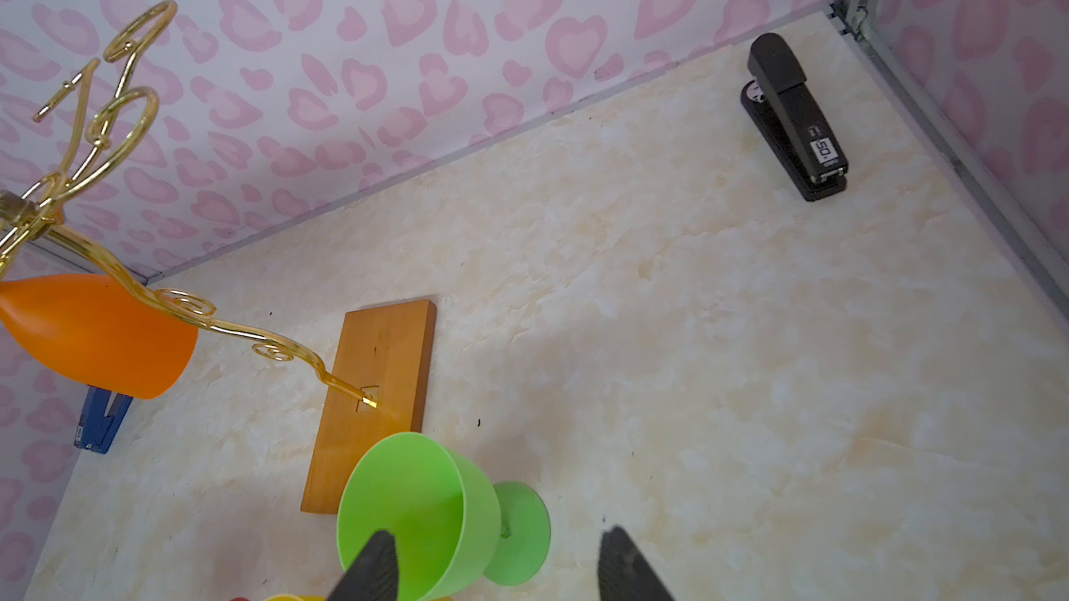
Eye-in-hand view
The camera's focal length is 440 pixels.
**Question:** After rotating the image a quarter turn to the right, would the black stapler at <780, 105> sit below or above the blue stapler at <102, 415>?
**Answer:** Below.

**Question:** To bring the blue stapler at <102, 415> horizontally closer to the black stapler at <780, 105>, is moving it leftward in the image the wrong way?
**Answer:** Yes.

**Question:** Sorting items by how far they are from the camera, closest first, does the blue stapler at <102, 415> come after the black stapler at <780, 105>?
**Answer:** Yes.

**Question:** Moving straight at a fixed speed, which of the black stapler at <780, 105> or the blue stapler at <102, 415> would take the camera more seconds to touch?
**Answer:** The blue stapler.

